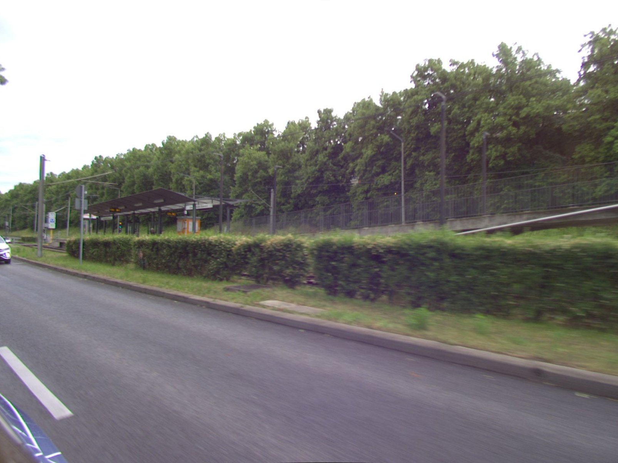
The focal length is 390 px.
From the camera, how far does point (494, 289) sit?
600 centimetres

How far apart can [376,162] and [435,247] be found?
119ft

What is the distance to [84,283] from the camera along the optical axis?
1205cm

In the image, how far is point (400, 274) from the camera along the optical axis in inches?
280

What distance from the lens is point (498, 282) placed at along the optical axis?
6.03m

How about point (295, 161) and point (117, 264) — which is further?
point (295, 161)

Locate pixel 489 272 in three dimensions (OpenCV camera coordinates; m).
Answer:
(2.90, 0.64, 6.06)

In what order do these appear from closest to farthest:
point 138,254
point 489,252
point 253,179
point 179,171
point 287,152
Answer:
point 489,252
point 138,254
point 287,152
point 253,179
point 179,171

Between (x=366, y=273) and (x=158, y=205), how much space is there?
86.6 ft

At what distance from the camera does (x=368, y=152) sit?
4095cm

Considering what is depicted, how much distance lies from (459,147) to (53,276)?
3358cm

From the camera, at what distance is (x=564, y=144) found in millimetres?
37882

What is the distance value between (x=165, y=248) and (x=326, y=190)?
115 feet

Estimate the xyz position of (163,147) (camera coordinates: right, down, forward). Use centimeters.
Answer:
(-2833, -1587, 7660)

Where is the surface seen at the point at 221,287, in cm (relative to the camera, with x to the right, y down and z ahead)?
(-219, 136, 979)

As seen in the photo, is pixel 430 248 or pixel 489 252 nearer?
pixel 489 252

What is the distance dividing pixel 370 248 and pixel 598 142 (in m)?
33.0

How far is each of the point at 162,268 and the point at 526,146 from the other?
32995 millimetres

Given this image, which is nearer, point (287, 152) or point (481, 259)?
point (481, 259)

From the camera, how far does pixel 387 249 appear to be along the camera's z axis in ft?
24.5

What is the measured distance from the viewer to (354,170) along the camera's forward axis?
4855cm

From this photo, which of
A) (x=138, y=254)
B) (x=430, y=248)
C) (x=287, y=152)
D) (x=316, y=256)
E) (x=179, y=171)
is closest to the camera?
(x=430, y=248)

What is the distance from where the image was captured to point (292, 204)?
168 feet
